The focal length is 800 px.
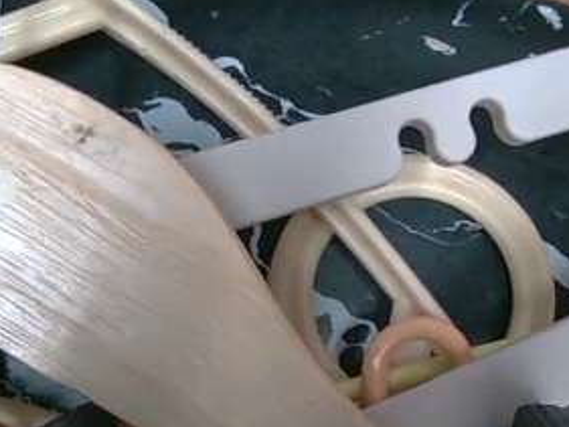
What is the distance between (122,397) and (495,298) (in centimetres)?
9.9

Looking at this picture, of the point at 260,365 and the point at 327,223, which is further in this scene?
the point at 327,223

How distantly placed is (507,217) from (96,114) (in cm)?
10.1

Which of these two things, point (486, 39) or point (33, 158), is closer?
point (33, 158)

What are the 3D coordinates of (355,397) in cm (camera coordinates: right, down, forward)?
(1.4, 3.7, 15.8)

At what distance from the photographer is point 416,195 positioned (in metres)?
0.183

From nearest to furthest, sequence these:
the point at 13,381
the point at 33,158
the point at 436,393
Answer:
1. the point at 33,158
2. the point at 436,393
3. the point at 13,381

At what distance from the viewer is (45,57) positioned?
18.7 centimetres

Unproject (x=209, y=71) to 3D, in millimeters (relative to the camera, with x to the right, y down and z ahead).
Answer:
(-15, -29, 175)

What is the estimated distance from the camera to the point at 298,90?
0.620ft

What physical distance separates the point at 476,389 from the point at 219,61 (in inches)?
3.75

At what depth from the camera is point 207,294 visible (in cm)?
12.1

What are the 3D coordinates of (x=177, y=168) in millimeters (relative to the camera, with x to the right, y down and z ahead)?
(-16, -6, 121)

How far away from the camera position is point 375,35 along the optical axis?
19.2cm

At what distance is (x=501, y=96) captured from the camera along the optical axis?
15.2 centimetres

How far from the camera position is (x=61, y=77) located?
0.612 ft

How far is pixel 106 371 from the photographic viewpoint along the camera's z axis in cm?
11.8

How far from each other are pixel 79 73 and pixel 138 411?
0.093m

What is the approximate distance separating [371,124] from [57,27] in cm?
7.2

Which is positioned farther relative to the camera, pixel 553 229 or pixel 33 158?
pixel 553 229

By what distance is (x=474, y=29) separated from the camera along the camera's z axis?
19.3 centimetres

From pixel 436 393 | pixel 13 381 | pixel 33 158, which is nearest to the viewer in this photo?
pixel 33 158

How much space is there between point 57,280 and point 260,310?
3.0 centimetres
